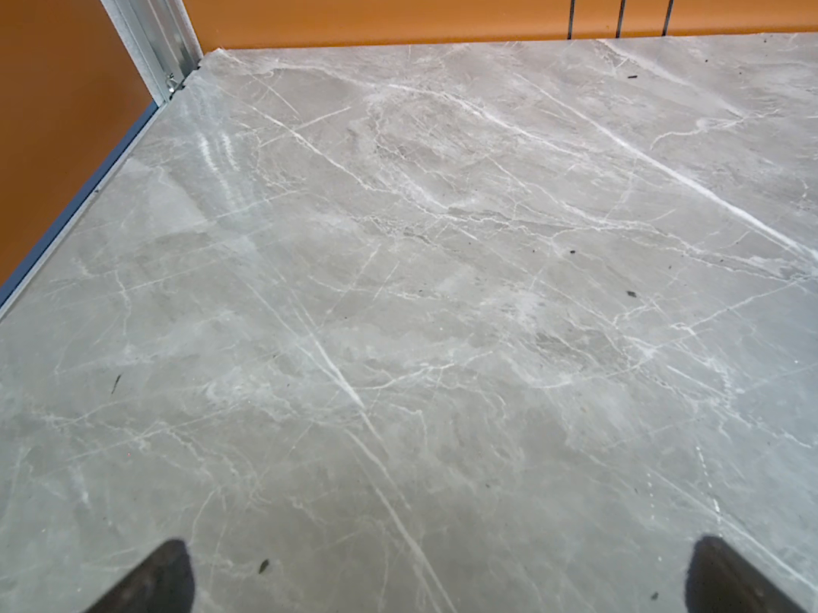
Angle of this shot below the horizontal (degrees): 50°
